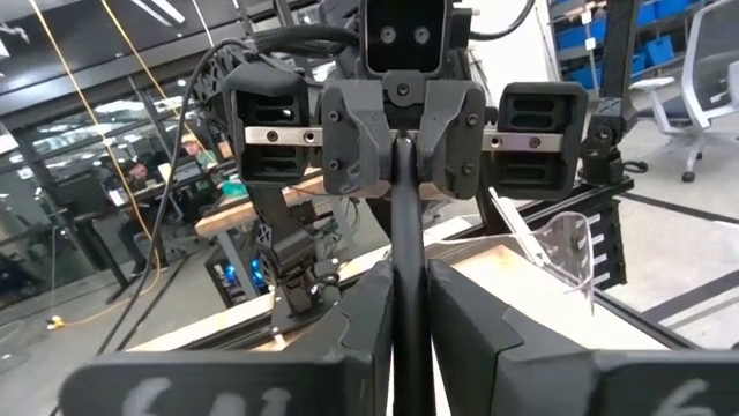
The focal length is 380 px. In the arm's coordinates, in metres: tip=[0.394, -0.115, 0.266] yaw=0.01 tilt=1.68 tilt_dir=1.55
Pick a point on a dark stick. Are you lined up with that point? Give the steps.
Dark stick: pixel (407, 250)
Where the gripper would land if lowered straight down: (407, 277)
Gap right in the image ≈ 0.002 m
Gap up in the image ≈ 0.000 m
Image right, in the arm's axes = (cos(yaw), sin(yaw)) = (cos(0.01), sin(0.01)) = (1.000, 0.010)
Image up, in the arm's axes = (-sin(yaw), cos(yaw)) = (-0.010, 1.000)
Move = gap right × image right + gap up × image up = 0.002 × (1.000, 0.010) + 0.000 × (-0.010, 1.000) = (0.002, 0.000) m
Goal = tip + move = (0.394, -0.115) + (0.002, 0.000) = (0.396, -0.115) m
Length of the move = √(0.002² + 0.000²) = 0.002 m
Lined up (within 0.02 m)? 0.002 < 0.02, so yes
